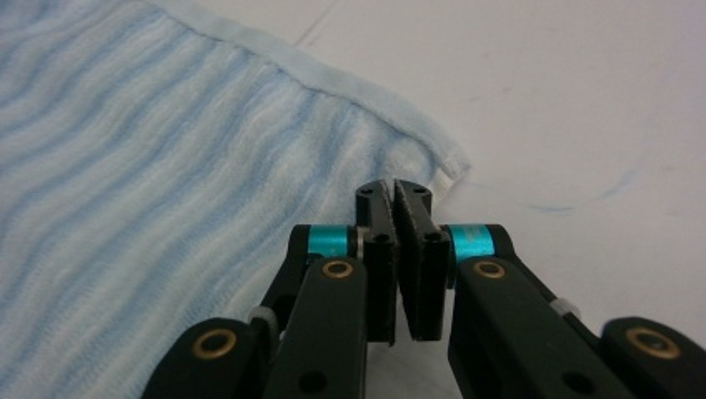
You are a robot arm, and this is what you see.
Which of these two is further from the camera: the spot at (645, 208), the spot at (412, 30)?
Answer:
spot at (412, 30)
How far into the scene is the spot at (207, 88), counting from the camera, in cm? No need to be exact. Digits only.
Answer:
17
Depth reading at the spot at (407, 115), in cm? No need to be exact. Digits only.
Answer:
15
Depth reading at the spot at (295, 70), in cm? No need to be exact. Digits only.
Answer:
17
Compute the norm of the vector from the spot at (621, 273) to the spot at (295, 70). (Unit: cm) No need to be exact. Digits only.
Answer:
15
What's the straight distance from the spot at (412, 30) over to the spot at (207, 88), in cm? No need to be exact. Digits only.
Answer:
10
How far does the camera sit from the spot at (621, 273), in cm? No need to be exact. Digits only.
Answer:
12
